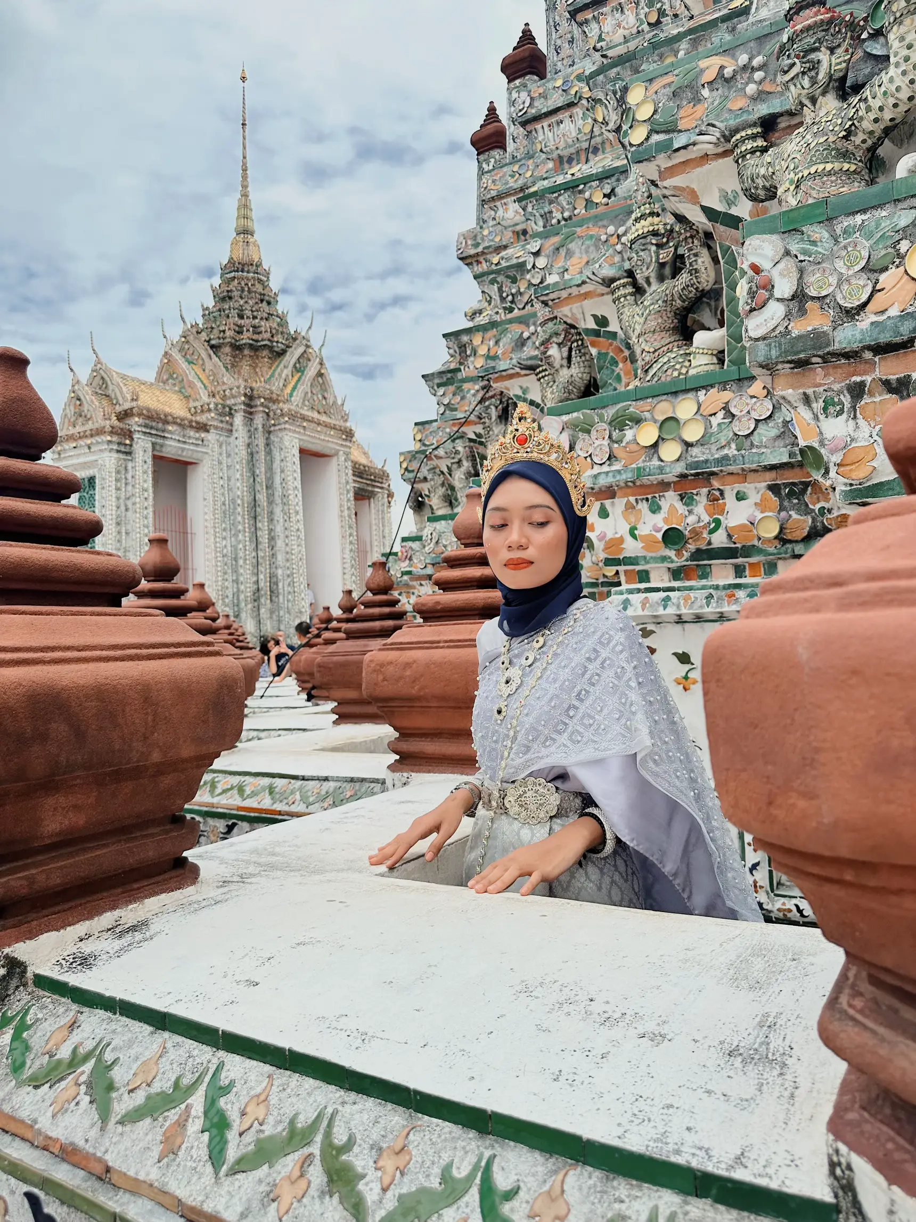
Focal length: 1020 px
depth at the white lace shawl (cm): 178
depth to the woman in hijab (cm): 181
